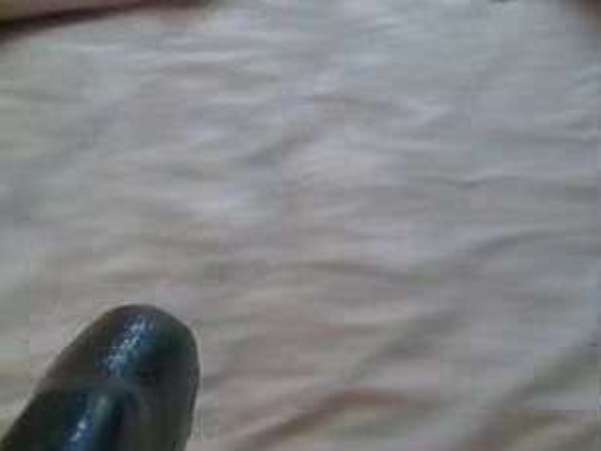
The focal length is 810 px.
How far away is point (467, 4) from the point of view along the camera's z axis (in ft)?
2.81

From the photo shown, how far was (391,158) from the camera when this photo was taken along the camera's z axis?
0.64m

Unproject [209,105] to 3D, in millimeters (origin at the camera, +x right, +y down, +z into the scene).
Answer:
(-76, -98, 679)

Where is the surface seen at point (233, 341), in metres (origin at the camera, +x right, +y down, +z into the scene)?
(-0.042, 0.071, 0.483)

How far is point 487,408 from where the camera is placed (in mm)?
455

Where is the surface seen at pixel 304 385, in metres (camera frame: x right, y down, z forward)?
(0.001, 0.094, 0.461)

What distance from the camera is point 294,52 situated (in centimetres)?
75.9

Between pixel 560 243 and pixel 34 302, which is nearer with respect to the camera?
pixel 34 302

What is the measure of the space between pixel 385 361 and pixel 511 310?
101 millimetres

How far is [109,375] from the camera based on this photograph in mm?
80

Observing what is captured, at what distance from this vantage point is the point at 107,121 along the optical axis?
2.127 feet

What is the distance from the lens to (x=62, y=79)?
2.247 ft

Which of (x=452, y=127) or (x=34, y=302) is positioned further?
(x=452, y=127)

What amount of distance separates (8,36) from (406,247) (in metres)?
0.41

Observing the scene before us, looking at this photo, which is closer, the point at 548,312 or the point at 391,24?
the point at 548,312

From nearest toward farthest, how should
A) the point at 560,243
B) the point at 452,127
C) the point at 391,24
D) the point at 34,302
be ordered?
the point at 34,302 → the point at 560,243 → the point at 452,127 → the point at 391,24

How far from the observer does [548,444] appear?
0.44 metres

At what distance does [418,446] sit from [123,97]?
393 millimetres

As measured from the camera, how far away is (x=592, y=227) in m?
0.59

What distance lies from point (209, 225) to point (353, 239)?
0.10m

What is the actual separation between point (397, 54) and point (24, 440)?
733 millimetres

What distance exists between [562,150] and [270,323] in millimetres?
319

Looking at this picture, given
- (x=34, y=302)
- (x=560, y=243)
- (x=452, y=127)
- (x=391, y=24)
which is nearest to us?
(x=34, y=302)
